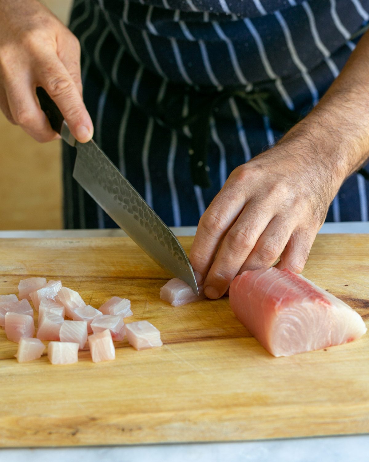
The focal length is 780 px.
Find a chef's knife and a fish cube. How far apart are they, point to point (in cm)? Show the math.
Chef's knife: at (121, 199), depth ~ 73.3 cm
Fish cube: at (143, 335), depth ~ 61.3 cm
Offset in the image plane ~ 11.4 cm
Depth offset = 73.3 - 61.3 = 12.0 cm
Total distance = sqrt(offset in the image plane**2 + depth offset**2) = sqrt(11.4**2 + 12.0**2) = 16.6 cm
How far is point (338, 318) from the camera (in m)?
0.605
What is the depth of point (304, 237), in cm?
67.8
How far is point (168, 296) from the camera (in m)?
0.675
